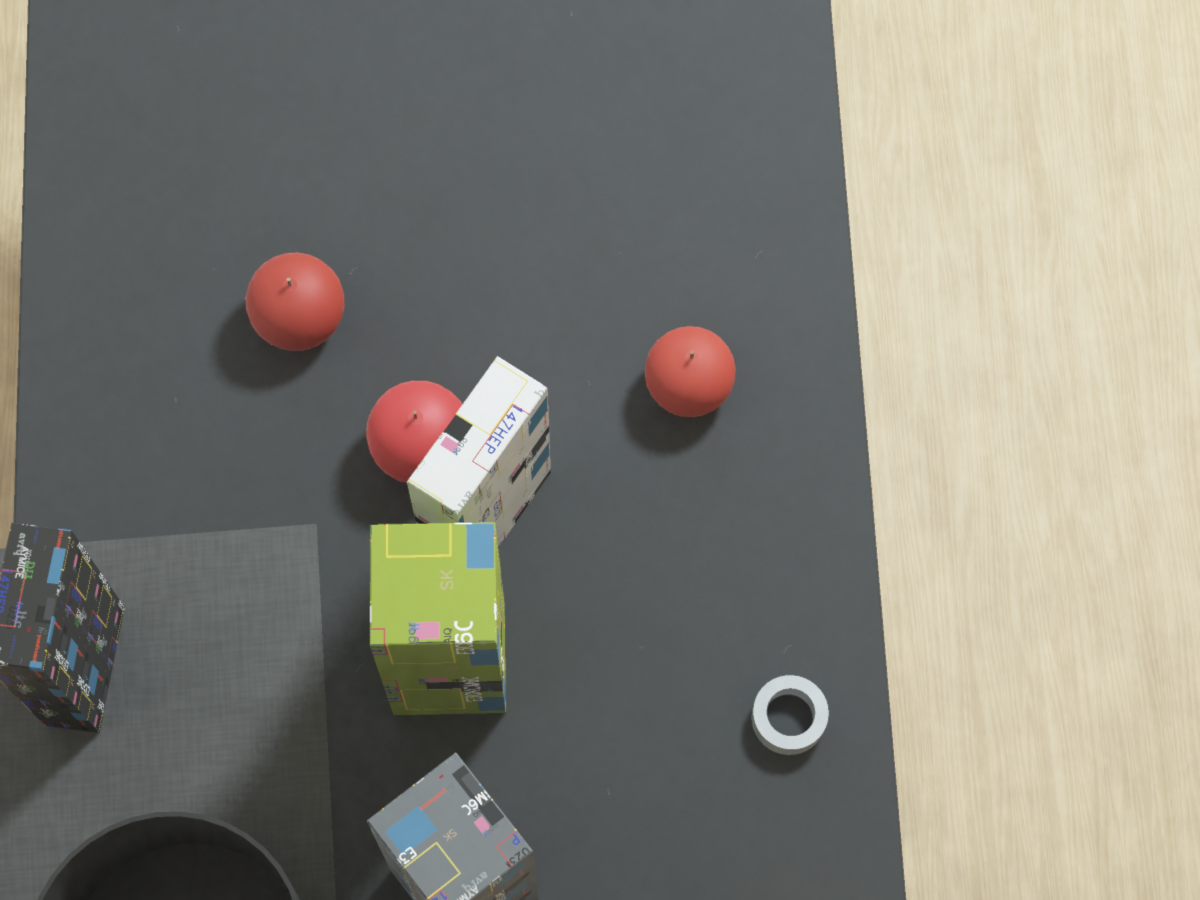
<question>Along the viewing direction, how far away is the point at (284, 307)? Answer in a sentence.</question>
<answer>Along the camera's viewing axis, the point at (284, 307) is 167 centimeters out.</answer>
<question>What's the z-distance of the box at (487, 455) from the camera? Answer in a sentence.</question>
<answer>The box at (487, 455) lies at roughly 152 centimeters from the camera.</answer>
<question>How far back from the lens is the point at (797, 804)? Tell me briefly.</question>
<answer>The point at (797, 804) sits 163 centimeters from the camera.</answer>
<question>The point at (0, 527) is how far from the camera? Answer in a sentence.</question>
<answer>The camera is separated from the point at (0, 527) by 230 centimeters.</answer>
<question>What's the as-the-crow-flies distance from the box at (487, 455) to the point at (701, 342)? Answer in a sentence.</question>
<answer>The actual distance between the box at (487, 455) and the point at (701, 342) is close to 22 centimeters.</answer>
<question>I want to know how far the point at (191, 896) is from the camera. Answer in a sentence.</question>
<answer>The z-distance from the camera to the point at (191, 896) is 160 centimeters.</answer>
